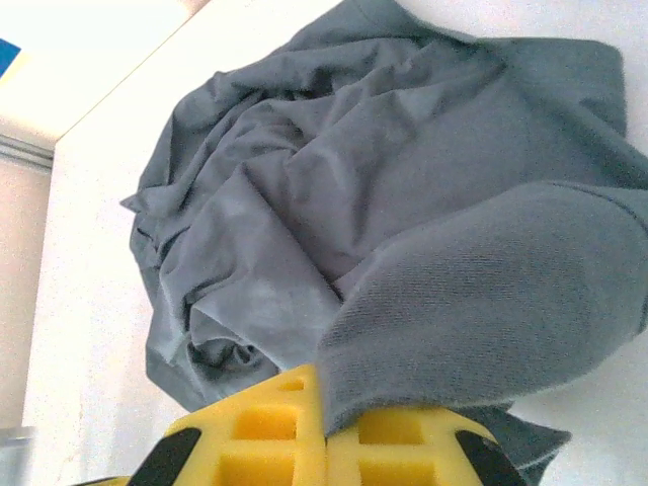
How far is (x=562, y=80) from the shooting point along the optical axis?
0.243 meters

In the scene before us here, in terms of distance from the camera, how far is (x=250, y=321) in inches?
11.97

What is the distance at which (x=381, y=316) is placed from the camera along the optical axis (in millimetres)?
84

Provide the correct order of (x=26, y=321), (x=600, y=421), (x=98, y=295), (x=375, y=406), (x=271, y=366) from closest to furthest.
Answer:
1. (x=375, y=406)
2. (x=600, y=421)
3. (x=271, y=366)
4. (x=98, y=295)
5. (x=26, y=321)

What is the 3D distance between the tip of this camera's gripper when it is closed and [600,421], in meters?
0.189

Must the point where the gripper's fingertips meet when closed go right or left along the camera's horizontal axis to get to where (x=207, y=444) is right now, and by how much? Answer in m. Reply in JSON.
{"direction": "left", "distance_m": 0.019}

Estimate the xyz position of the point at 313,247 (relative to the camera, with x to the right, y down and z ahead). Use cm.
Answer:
(-0.7, 0.4, 32.3)

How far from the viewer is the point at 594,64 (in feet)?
0.770

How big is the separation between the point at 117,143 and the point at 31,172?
12.91 inches

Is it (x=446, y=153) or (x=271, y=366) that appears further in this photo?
(x=271, y=366)

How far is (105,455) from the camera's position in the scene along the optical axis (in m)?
0.470

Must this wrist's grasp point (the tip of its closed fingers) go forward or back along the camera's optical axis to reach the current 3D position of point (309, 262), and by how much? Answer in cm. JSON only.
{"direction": "forward", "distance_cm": 20.9}

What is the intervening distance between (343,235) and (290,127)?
0.120 metres

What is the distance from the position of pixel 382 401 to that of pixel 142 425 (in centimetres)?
45.5

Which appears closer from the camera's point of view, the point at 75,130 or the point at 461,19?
the point at 461,19

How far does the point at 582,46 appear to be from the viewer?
24.1 cm

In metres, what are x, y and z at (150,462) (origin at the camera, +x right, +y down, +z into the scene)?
(-0.024, 0.031, 0.056)

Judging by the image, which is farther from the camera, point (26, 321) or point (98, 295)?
point (26, 321)

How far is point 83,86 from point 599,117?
28.30 inches

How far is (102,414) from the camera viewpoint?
0.490 meters

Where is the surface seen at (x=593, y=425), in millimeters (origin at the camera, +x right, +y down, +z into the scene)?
(141, 95, 204)

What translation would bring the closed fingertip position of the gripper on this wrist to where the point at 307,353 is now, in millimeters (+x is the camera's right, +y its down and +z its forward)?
(-12, 44, 185)

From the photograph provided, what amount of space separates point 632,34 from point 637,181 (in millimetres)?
91

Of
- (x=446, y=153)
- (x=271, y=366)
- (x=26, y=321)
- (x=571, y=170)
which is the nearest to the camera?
(x=571, y=170)

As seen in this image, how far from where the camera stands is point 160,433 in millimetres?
414

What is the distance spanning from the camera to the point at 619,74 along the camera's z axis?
22.7 cm

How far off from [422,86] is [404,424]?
28.4 centimetres
